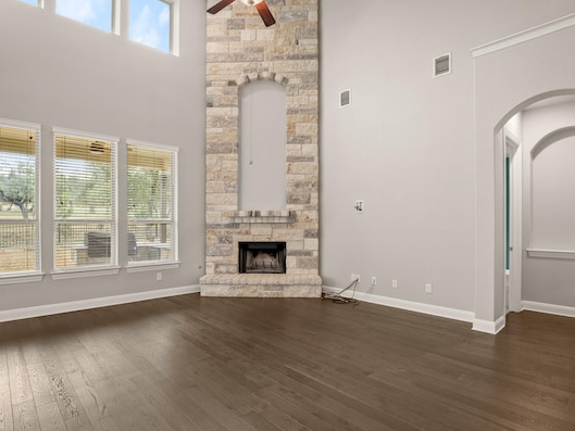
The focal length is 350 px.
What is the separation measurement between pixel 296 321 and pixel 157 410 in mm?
2259

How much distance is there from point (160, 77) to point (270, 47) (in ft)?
6.33

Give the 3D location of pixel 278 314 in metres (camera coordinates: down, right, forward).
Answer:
(1.31, -0.12, 4.65)

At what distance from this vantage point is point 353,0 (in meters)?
5.67

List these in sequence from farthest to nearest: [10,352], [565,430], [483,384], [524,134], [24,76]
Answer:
[524,134] → [24,76] → [10,352] → [483,384] → [565,430]

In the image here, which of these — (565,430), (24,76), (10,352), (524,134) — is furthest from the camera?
(524,134)

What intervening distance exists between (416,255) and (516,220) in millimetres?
1525

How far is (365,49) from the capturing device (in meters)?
5.51

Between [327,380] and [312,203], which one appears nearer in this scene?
[327,380]

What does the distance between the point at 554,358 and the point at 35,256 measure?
5863 millimetres

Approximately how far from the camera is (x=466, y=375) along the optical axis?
2.91 m

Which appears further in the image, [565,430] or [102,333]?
[102,333]

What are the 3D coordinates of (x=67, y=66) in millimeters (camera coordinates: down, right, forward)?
(-2017, -2980, 4689)

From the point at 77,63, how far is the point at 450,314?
5.99 meters

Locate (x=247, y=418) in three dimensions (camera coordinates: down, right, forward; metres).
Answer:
(1.29, -0.26, 2.21)

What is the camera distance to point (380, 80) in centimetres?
532

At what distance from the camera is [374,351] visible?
3.40 meters

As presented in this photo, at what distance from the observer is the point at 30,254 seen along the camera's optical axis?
14.4ft

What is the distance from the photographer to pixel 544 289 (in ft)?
16.6

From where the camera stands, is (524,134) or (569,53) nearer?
(569,53)

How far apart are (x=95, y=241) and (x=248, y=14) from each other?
4520 mm

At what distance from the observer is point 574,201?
4.89 metres

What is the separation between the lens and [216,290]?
18.6ft
